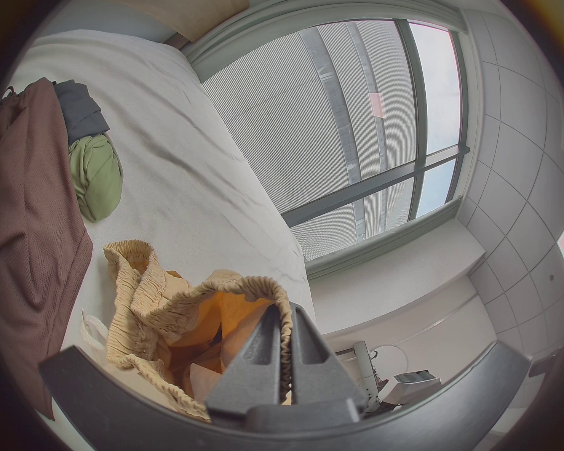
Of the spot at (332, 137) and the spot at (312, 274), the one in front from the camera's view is the spot at (332, 137).
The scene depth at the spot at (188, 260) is 11.5 inches.
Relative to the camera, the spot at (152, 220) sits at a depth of 9.4 inches.
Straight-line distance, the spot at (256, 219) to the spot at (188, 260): 19.3 inches.
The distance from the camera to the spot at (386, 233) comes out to 68.2 inches.
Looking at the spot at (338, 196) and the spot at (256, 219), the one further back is the spot at (338, 196).
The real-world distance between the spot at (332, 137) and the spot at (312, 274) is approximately 64.6 inches.
